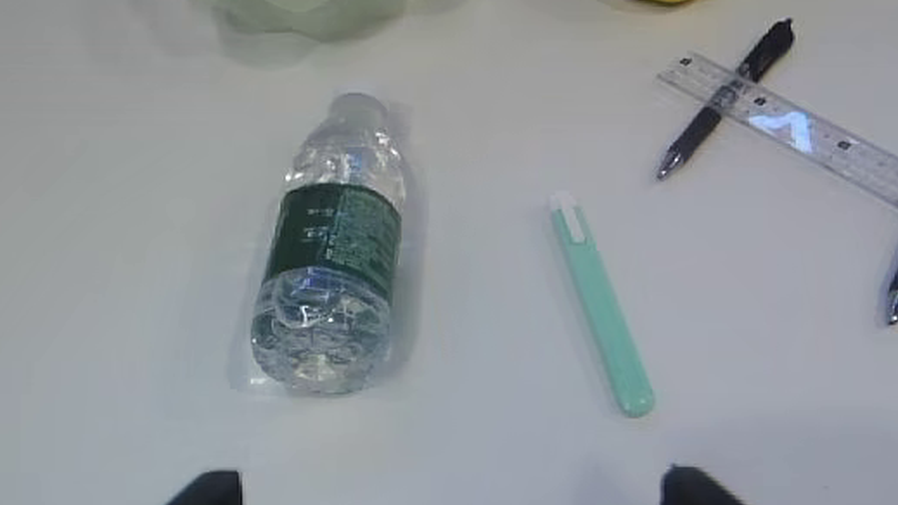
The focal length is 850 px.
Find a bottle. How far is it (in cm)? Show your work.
Position in the image: (320, 320)
Opposite edges: (274, 236), (396, 249)
Span in pixels = √((396 − 274)² + (249 − 236)²) = 123 px
Physical span ≈ 5.6 cm
Depth = focal length × physical span / span in pixels = 850 × 5.6 / 123 = 38.7 cm
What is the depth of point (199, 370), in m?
0.41
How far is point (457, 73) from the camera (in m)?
0.52
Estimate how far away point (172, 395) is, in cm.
40.5
